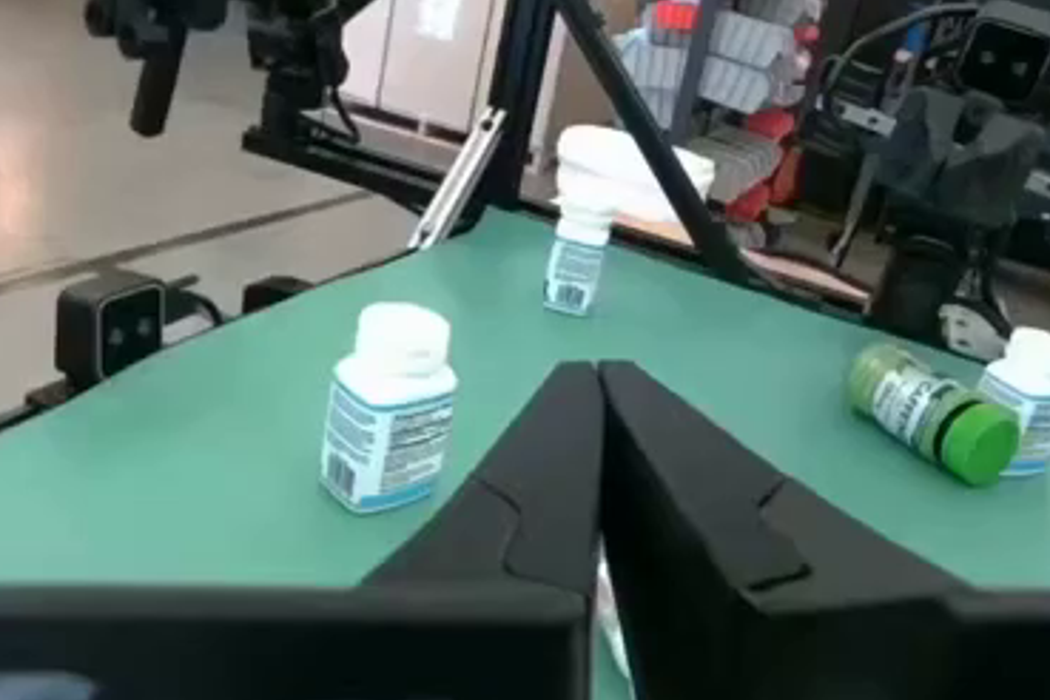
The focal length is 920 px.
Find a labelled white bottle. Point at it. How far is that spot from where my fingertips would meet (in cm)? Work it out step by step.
Where the fingertips would meet: pixel (590, 394), depth: about 10.9 cm
Labelled white bottle: pixel (584, 231), depth: about 65.3 cm
Ahead = object depth - fingertip depth = 65.3 - 10.9 = 54.4 cm
Right of the fingertips: about 4.8 cm
Down from the fingertips: about -2.3 cm
Total distance = sqrt(ahead^2 + right^2 + down^2) = sqrt(54.4^2 + 4.8^2 + (-2.3)^2) = 54.7 cm
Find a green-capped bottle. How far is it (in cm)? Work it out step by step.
Location: (963, 431)
Opposite edges: (911, 448), (951, 379)
Apparent size = sqrt((951 - 911)^2 + (448 - 379)^2) = 80 px
Actual size: about 4.7 cm
Distance = focal length * actual size / apparent size = 920 * 4.7 / 80 = 54.0 cm
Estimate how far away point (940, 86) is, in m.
0.539
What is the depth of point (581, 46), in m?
0.767
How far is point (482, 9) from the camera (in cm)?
355.9
